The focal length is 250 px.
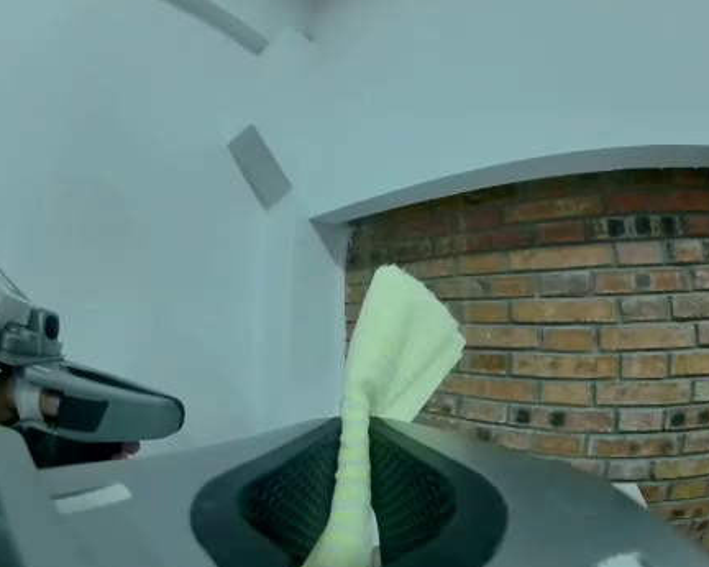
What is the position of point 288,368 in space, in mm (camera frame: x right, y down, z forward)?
(-174, 221, 608)

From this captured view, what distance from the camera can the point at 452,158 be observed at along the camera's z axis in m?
0.47

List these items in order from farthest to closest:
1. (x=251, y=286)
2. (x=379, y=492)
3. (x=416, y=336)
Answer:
(x=251, y=286) > (x=416, y=336) > (x=379, y=492)

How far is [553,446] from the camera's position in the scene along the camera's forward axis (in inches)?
15.08

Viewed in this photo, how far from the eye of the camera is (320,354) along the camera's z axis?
69.2 centimetres

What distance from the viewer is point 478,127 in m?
0.44

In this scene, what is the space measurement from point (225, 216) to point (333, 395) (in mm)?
616

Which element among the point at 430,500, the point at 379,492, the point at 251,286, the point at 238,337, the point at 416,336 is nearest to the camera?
the point at 430,500

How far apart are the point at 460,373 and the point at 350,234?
20.95 inches

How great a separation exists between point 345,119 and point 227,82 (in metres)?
0.44

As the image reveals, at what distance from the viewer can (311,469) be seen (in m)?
0.08

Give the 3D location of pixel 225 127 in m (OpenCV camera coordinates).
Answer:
(-0.399, -0.488, 0.654)

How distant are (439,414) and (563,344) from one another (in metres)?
0.34

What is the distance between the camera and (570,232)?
0.44 metres

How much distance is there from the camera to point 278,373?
23.76 inches

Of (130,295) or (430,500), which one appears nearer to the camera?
(430,500)

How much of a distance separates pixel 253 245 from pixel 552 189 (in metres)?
0.81

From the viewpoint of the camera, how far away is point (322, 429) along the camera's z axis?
9.3 centimetres

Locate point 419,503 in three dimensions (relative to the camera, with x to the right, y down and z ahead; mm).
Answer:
(21, 71, 62)

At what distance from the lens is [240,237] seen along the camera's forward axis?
0.67m

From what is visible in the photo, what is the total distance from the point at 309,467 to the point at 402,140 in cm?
63.6

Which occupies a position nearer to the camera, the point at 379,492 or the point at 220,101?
the point at 379,492
